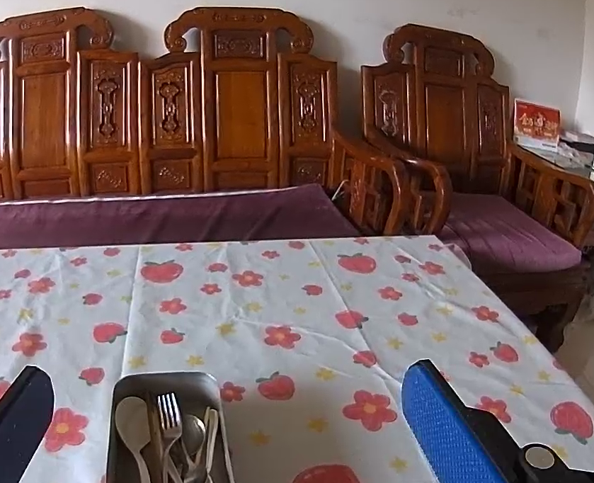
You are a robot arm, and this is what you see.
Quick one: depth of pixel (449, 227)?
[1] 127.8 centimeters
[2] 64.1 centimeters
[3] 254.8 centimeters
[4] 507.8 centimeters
[1] 127.8 centimeters
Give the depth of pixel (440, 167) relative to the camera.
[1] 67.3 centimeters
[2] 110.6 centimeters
[2] 110.6 centimeters
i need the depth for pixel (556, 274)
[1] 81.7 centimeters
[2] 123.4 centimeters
[2] 123.4 centimeters
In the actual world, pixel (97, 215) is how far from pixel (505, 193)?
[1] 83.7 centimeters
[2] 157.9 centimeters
[2] 157.9 centimeters
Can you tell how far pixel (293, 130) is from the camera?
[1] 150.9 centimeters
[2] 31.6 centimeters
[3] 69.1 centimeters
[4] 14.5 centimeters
[1] 150.9 centimeters
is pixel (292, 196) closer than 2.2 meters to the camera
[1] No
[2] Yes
[2] Yes
